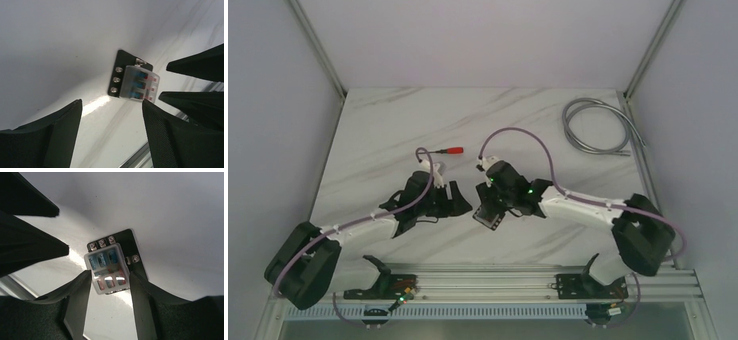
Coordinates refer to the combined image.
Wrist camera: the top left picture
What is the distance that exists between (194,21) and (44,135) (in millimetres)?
406

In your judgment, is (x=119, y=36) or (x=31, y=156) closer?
(x=31, y=156)

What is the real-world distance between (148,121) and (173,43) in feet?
0.770

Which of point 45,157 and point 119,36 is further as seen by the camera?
point 119,36

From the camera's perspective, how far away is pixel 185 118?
14.04 inches

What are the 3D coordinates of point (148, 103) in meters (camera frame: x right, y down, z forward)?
(0.033, 0.017, 0.126)

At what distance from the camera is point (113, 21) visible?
19.2 cm

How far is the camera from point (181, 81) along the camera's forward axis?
0.333 m

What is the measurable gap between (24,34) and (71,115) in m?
0.091

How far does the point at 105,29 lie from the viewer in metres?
0.185

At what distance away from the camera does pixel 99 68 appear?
187 millimetres

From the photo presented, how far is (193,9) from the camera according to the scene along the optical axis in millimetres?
327

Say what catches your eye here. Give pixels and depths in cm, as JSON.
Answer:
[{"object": "fuse box", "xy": [123, 58], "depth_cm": 20.8}]

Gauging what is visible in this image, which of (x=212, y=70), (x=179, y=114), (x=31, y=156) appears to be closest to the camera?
(x=31, y=156)

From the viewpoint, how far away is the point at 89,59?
17.6 cm

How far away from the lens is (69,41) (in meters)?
0.158

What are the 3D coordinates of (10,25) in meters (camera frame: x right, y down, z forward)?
(-0.093, -0.054, 0.123)
